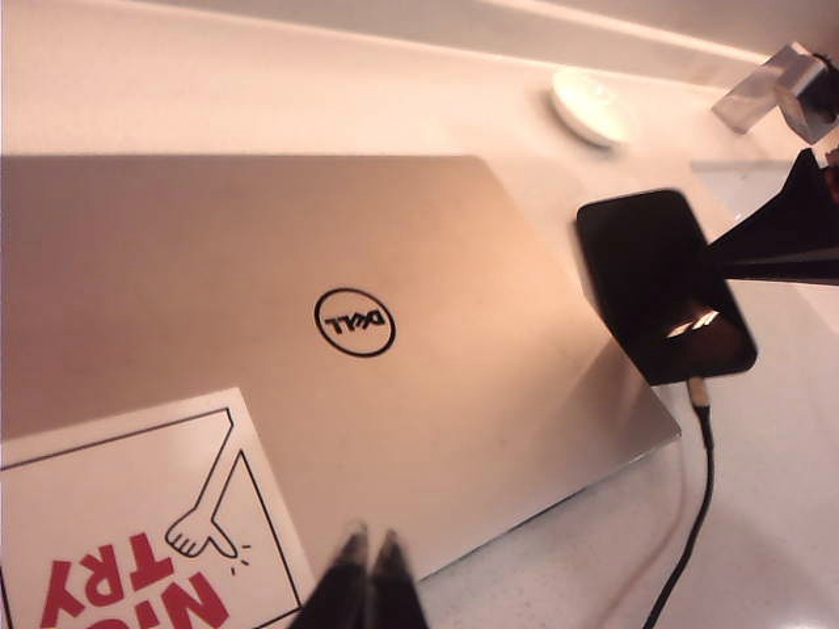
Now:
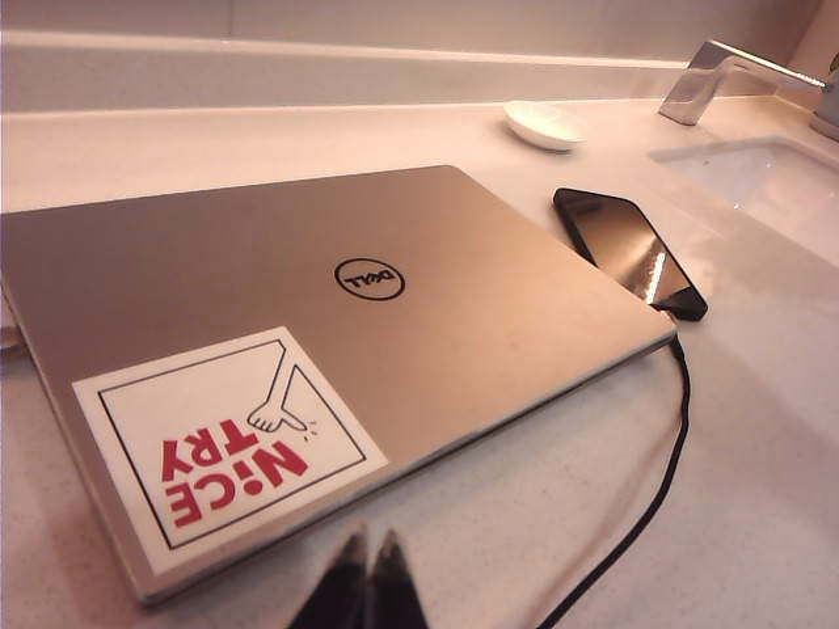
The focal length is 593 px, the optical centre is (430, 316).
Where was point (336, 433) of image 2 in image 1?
[272, 564]
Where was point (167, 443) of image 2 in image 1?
[57, 565]
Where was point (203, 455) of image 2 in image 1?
[101, 588]
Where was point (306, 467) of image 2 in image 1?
[226, 616]
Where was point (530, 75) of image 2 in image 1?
[590, 39]
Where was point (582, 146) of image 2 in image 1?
[625, 146]
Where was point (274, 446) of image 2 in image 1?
[192, 580]
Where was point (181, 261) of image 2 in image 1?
[127, 268]
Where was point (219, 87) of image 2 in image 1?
out of view
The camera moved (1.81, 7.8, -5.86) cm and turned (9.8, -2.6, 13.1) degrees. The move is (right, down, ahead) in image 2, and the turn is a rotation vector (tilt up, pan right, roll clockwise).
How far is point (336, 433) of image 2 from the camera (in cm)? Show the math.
Match in image 1: (272, 564)
Lens distortion: small
With the camera's turn undone = (272, 564) rotated by (-9.8, 2.6, -13.1) degrees = (364, 720)
Parallax in y = 720 - 433 = 287 px
Pixels from centre = 720 - 316 = 404 px
Depth = (focal length * move down - pixels from centre * move ahead) / parallax = (593 * 7.8 - 404 * (-5.86)) / 287 = (4625.4 - (-2367.44)) / 287 = 6992.84 / 287 = 24.4 cm
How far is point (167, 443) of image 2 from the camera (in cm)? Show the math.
Match in image 1: (57, 565)
Lens distortion: small
With the camera's turn undone = (57, 565) rotated by (-9.8, 2.6, -13.1) degrees = (139, 770)
Parallax in y = 770 - 443 = 327 px
Pixels from centre = 770 - 316 = 454 px
Depth = (focal length * move down - pixels from centre * move ahead) / parallax = (593 * 7.8 - 454 * (-5.86)) / 327 = (4625.4 - (-2660.44)) / 327 = 7285.84 / 327 = 22.3 cm
